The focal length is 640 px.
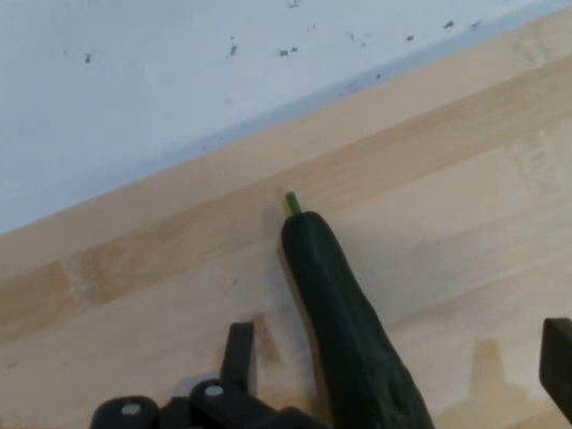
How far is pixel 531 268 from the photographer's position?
242mm

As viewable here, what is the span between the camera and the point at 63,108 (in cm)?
29.9

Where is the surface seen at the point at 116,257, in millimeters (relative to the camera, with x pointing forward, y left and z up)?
(256, 68, -17)

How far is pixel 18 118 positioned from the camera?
30.0 cm

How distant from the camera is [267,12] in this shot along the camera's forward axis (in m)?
0.30

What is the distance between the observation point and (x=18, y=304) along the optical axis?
0.25m

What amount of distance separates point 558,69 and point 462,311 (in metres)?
0.10

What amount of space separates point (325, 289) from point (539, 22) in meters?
0.14

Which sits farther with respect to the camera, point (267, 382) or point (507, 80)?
point (507, 80)

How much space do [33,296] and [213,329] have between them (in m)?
0.07

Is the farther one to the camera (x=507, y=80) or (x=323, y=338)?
(x=507, y=80)

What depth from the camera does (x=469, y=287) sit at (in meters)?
0.24

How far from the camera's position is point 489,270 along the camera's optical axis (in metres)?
0.24

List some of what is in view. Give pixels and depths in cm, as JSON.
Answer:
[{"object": "cucumber", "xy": [344, 314], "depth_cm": 21.9}]

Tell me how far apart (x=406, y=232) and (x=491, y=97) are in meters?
0.07

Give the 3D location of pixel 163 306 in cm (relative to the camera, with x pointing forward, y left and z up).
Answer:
(25.0, 4.8, -3.6)

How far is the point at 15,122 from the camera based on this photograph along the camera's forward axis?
299 millimetres

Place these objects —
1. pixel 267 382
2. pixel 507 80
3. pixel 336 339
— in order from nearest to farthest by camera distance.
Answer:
pixel 336 339
pixel 267 382
pixel 507 80
